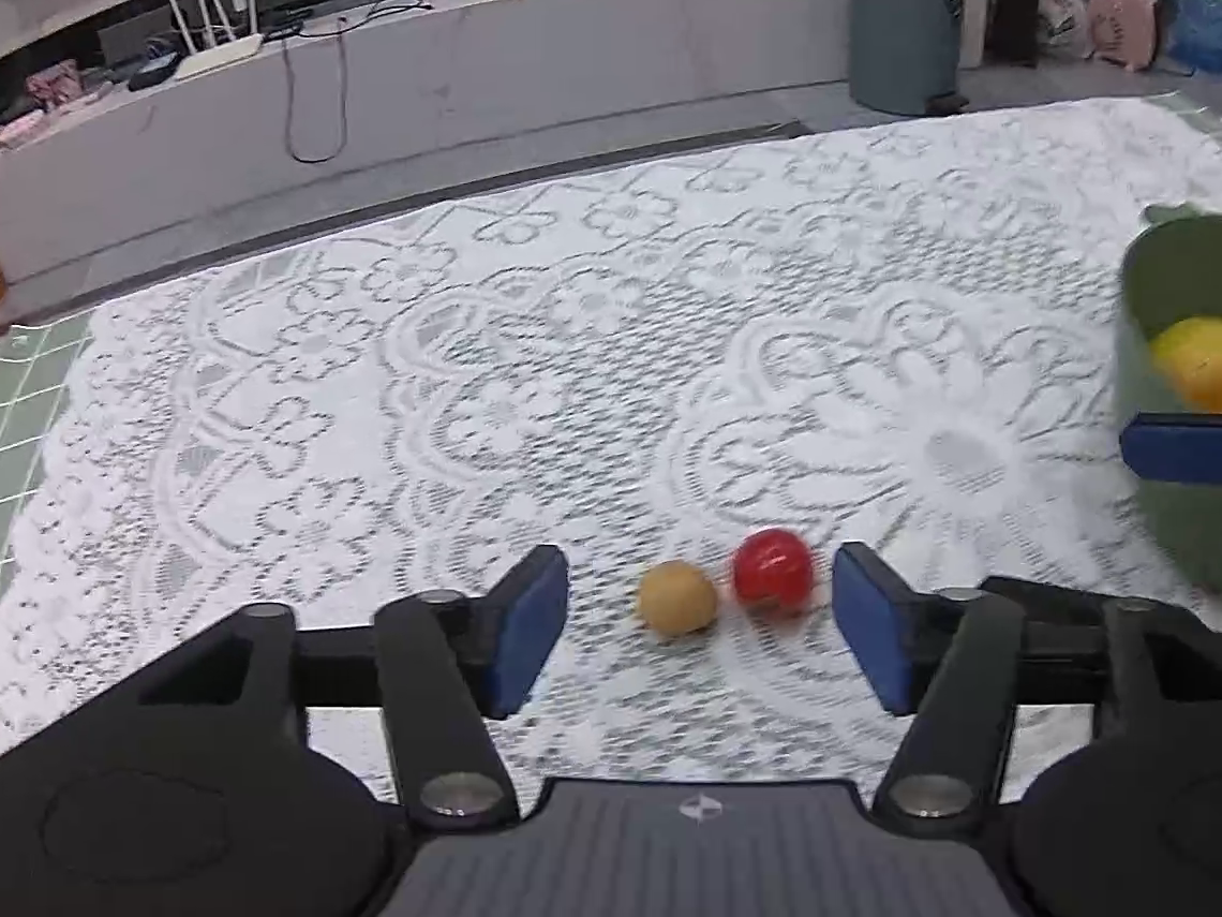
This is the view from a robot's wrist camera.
<question>Can you confirm whether the red fruit at (769, 566) is wider than 6 cm?</question>
<answer>no</answer>
<question>Looking at the gripper camera image, is the tan round fruit at (673, 601) narrower than 7 cm?</question>
<answer>yes</answer>
